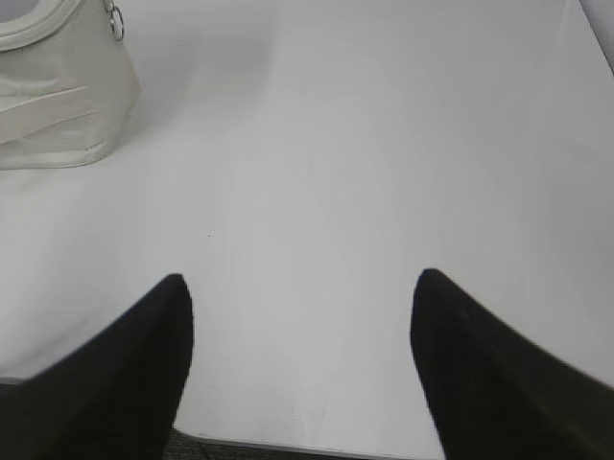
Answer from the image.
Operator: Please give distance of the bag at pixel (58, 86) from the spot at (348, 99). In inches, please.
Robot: 10.7 in.
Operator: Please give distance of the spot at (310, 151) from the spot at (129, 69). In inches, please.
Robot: 7.7 in.
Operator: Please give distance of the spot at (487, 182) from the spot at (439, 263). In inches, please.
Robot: 3.9 in.
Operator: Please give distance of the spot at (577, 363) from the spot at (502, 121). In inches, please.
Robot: 9.5 in.
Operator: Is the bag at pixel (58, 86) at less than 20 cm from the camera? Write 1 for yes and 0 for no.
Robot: 0
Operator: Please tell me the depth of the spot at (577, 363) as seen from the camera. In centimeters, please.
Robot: 34.5 cm.
